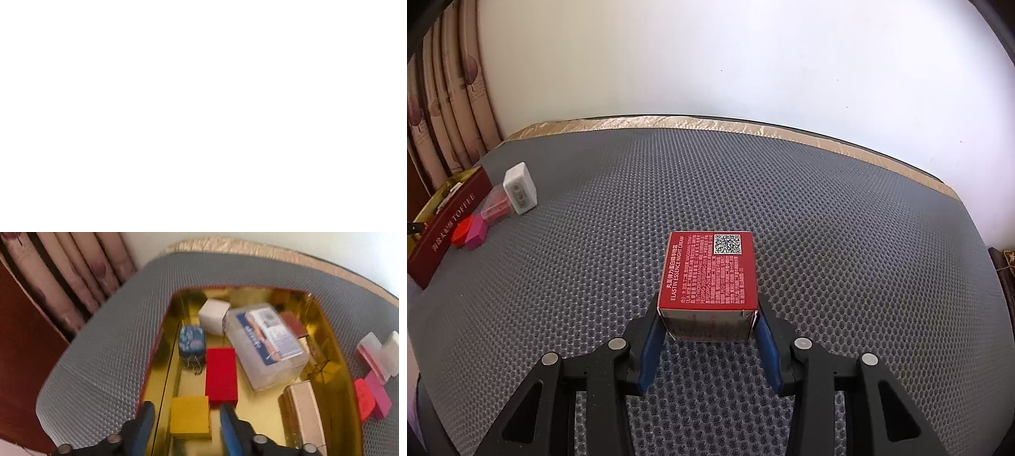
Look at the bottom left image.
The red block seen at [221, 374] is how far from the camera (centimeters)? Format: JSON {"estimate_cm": 15.6}
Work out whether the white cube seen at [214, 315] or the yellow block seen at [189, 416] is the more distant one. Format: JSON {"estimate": "white cube"}
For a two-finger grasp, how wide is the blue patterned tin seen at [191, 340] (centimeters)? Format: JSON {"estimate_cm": 2.8}
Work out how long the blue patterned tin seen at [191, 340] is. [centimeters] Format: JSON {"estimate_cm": 4.8}
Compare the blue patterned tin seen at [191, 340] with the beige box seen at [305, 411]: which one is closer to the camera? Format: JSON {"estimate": "beige box"}
